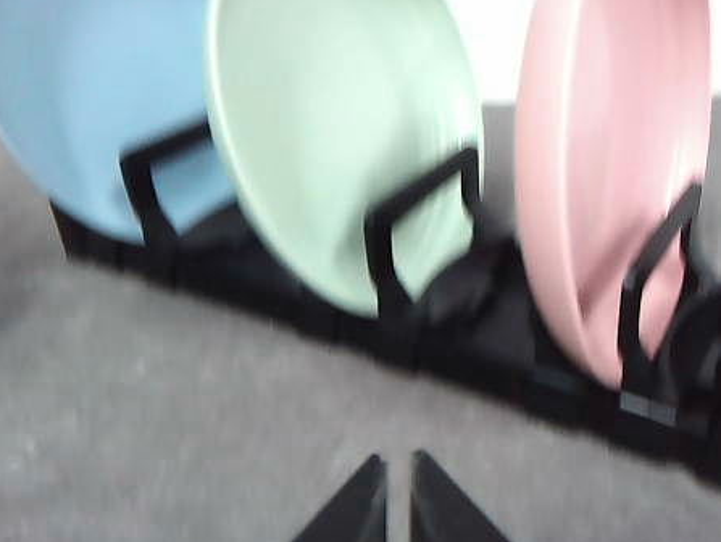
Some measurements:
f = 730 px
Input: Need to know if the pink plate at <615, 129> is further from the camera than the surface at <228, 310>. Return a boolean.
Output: False
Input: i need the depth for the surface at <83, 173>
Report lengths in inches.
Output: About 16.8 inches.
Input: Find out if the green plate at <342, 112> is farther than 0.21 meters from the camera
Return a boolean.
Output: True
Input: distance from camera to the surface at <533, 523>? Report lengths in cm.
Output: About 26.3 centimeters.
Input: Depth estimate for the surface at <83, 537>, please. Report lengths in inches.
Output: About 10.6 inches.
